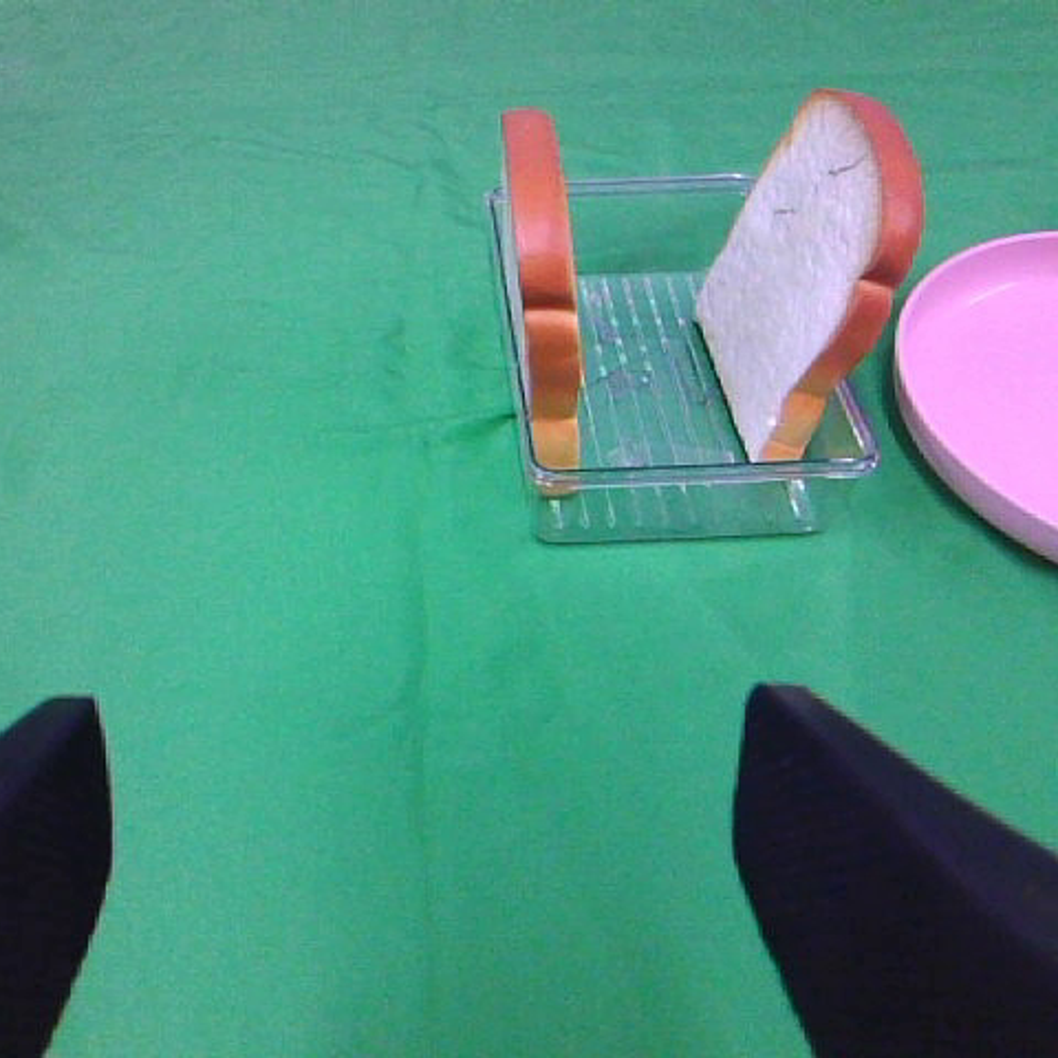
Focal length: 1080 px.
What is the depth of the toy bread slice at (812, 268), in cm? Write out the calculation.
Physical span ≈ 13.6 cm
Endpoints: (734, 417), (893, 115)
Span in the image = √((893 − 734)² + (417 − 115)²) = 341 px
Distance from the camera = focal length × physical span / span in the image = 1080 × 13.6 / 341 = 43.1 cm
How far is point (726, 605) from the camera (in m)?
0.43
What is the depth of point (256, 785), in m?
0.38
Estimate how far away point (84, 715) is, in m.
0.11
